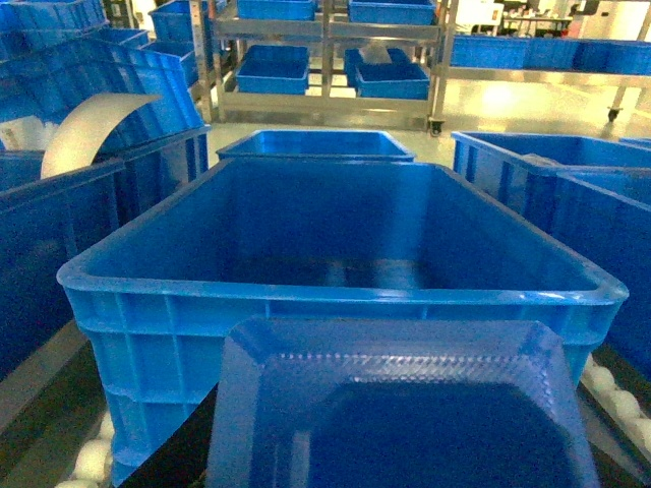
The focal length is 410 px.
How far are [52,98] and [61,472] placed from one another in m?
0.53

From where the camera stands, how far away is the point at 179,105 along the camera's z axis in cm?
85.8

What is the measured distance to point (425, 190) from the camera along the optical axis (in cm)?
60.6

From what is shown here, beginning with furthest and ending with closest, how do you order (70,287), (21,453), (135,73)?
(135,73) → (21,453) → (70,287)

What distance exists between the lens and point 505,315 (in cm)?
22.3

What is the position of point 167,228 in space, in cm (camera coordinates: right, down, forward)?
(-14.2, -2.2, 34.8)

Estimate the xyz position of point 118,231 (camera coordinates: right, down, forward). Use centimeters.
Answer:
(-15.5, -1.7, 29.4)

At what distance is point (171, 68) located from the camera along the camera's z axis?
86.5 cm

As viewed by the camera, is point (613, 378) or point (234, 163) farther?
point (234, 163)

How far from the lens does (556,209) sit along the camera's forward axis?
57.5cm

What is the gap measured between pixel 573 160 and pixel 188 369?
1.10 m

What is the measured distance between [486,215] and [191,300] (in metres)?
0.30

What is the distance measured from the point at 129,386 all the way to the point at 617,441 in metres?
0.40

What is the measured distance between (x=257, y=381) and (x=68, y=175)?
49.1cm

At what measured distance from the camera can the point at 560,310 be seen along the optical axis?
0.22m

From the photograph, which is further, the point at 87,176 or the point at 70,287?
the point at 87,176

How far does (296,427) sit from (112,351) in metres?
0.20

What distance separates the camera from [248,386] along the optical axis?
0.246 ft

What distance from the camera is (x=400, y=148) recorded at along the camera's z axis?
755 mm

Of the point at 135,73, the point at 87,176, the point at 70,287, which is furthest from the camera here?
the point at 135,73

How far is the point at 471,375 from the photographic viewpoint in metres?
0.07

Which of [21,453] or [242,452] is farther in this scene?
[21,453]

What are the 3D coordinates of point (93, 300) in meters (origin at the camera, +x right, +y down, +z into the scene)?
(-0.129, 0.025, 0.218)
